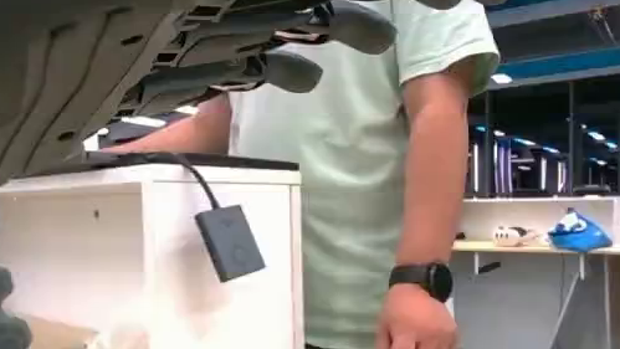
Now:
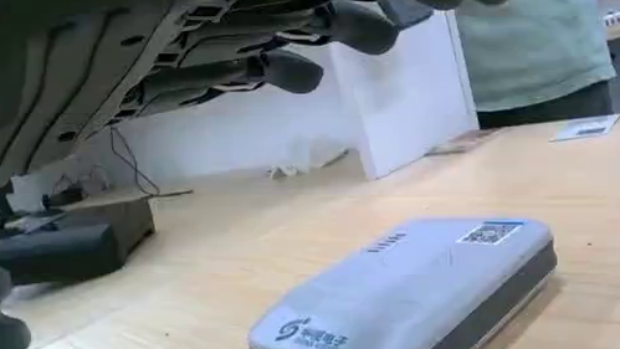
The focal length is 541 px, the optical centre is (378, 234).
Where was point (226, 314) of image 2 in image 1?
out of view
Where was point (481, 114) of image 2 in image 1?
[315, 348]
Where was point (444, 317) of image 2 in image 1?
out of view
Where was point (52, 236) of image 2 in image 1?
out of view
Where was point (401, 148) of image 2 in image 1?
out of view
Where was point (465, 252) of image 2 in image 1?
out of view
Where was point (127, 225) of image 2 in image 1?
out of view
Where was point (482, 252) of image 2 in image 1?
out of view
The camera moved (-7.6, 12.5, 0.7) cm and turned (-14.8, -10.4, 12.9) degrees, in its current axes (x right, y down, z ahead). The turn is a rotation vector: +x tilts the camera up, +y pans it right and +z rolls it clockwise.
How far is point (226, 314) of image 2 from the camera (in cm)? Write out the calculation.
Same point in image 1: out of view, so can't triangulate
Depth ≈ 30.5 cm
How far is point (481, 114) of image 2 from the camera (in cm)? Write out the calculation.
Same point in image 1: (315, 348)
Lens distortion: small
Corrected for the turn = (315, 348) rotated by (14.8, 10.4, -12.9) degrees = (424, 207)
Shift in y = 207 - 114 = 93 px
Pixels from centre = 207 - 234 = -27 px
Depth = (focal length · move down - pixels from centre · move ahead) / shift = (541 · 12.5 - (-27) · 0.7) / 93 = (6762.5 - (-18.9)) / 93 = 6781.4 / 93 = 72.9 cm
